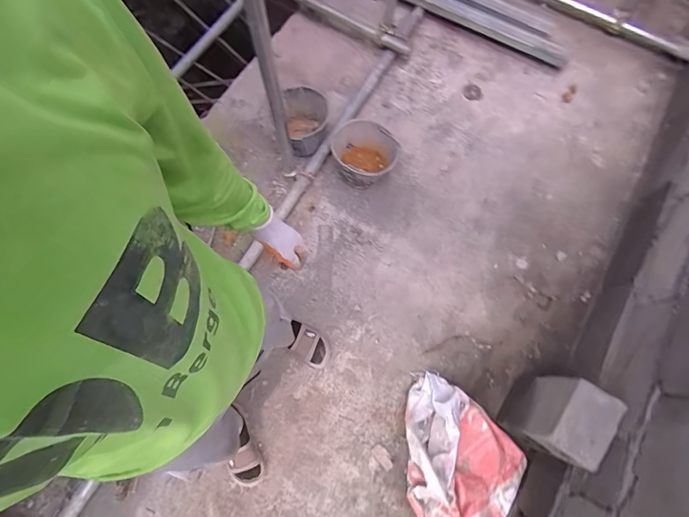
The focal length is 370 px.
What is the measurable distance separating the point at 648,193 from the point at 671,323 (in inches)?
26.60

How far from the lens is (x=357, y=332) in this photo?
1.365 meters

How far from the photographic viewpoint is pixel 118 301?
0.810ft

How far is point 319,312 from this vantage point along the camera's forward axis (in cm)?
137.9

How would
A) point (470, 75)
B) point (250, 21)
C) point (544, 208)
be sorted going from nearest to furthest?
point (250, 21) → point (544, 208) → point (470, 75)

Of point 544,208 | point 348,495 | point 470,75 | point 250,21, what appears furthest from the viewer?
point 470,75

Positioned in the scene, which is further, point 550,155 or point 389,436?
point 550,155

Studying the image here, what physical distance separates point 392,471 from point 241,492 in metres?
0.496

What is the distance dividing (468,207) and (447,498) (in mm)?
1018

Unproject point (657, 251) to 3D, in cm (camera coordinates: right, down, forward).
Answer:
(96.0, -2.2, 113.9)

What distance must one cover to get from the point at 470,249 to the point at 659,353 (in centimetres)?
66.3

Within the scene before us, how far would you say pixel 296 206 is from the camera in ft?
4.908

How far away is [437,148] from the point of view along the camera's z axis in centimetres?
157.2

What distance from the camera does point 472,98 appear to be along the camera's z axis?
64.06 inches

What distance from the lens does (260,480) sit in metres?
1.186

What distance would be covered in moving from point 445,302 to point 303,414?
652 mm

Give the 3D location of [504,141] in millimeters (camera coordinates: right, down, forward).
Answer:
(678, -495, 1579)

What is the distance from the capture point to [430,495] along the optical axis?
43.91 inches

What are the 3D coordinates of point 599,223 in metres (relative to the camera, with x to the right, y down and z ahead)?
(0.983, -0.134, 1.430)

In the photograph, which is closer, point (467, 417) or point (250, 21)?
point (250, 21)

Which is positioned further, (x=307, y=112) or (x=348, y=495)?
(x=307, y=112)

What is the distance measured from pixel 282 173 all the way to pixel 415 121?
0.622m

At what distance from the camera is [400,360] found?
133.1 cm
